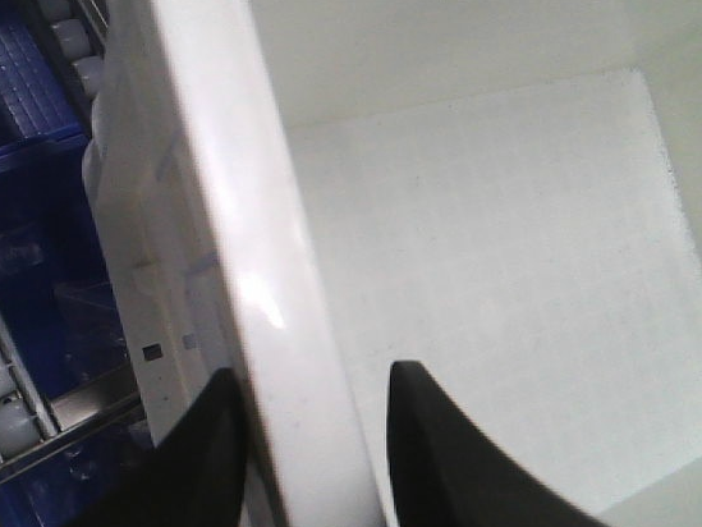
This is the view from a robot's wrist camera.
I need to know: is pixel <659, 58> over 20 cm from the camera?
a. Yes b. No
a.

